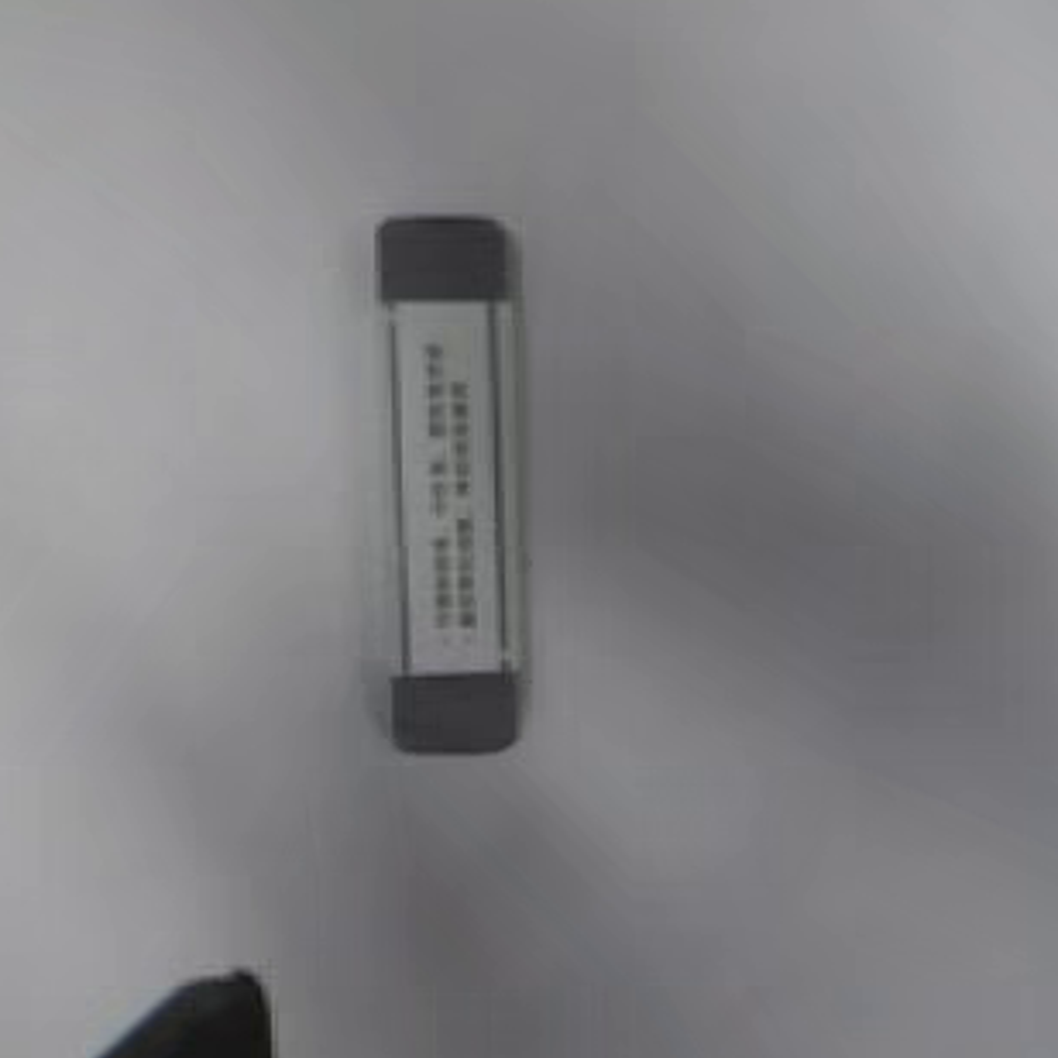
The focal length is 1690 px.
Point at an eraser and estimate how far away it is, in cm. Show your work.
Pixel: (451, 489)
Opposite edges: (447, 218), (458, 753)
Size in the image = sqrt((458 - 447)^2 + (753 - 218)^2) = 535 px
True size: about 6.4 cm
Distance = focal length * true size / size in the image = 1690 * 6.4 / 535 = 20.2 cm
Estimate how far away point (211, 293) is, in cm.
20.1
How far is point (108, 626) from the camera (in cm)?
20.4
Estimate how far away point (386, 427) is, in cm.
19.7
